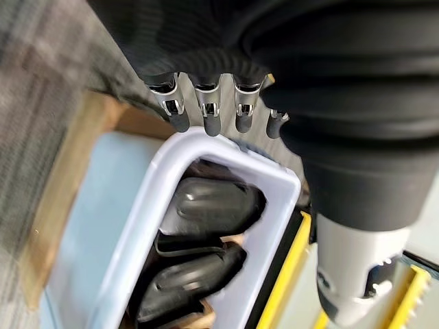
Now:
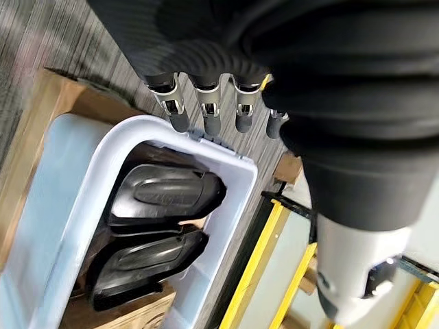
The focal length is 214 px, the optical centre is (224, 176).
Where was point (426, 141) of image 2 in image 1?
on the gripper
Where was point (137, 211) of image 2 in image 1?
[181, 227]
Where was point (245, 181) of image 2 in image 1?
[284, 194]
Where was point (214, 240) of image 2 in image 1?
[252, 256]
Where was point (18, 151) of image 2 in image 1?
[62, 168]
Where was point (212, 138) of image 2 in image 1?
[256, 150]
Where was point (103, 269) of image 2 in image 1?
[146, 290]
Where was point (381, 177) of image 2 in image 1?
on the gripper
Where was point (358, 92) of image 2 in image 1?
on the gripper
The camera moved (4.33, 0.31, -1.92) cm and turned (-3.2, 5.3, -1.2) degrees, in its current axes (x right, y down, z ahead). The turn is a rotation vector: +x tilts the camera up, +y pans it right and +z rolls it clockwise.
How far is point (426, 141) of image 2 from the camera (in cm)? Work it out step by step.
Same point in image 1: it moves with the camera, so can't triangulate
Depth: about 5.0 cm
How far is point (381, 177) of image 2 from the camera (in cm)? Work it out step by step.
Same point in image 1: it moves with the camera, so can't triangulate
Depth: about 5.3 cm
